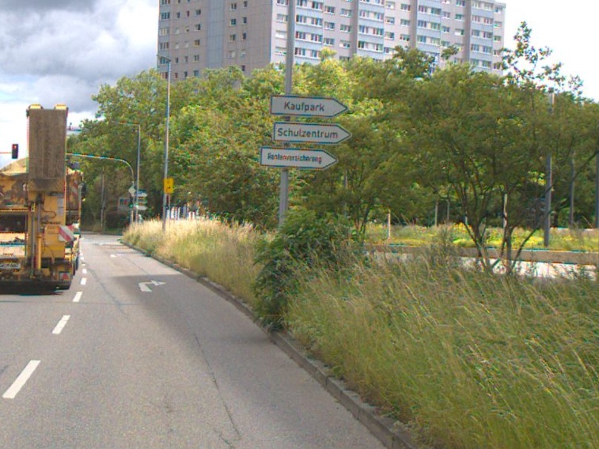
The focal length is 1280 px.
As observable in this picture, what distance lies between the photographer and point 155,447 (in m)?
8.72

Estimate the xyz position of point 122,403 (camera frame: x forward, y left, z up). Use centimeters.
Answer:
(1072, 150, -144)

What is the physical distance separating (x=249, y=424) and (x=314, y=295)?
13.0 ft

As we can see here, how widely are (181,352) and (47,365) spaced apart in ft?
6.47

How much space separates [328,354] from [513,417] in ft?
21.2

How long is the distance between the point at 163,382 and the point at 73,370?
140 cm

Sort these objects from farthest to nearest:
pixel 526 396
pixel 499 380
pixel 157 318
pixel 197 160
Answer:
pixel 197 160 > pixel 157 318 > pixel 499 380 > pixel 526 396

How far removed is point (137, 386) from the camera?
1183cm

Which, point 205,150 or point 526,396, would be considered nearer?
point 526,396

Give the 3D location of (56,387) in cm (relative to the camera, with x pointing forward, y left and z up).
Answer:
(1163, 224, -144)

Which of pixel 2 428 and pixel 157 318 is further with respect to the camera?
pixel 157 318

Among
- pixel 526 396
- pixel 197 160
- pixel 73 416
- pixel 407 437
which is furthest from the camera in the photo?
pixel 197 160

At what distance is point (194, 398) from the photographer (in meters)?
11.2

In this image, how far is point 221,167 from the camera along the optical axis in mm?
56378

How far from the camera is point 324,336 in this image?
40.1 ft

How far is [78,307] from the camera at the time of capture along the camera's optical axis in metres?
21.1

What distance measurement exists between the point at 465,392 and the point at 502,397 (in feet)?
2.72

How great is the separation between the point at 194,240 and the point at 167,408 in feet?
91.5

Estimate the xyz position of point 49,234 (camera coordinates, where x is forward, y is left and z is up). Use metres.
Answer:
(23.81, 4.72, -0.18)

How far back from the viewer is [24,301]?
2265cm

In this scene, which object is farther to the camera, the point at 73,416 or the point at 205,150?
the point at 205,150

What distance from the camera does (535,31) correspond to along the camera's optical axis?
18.4 metres

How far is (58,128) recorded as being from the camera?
77.9 ft
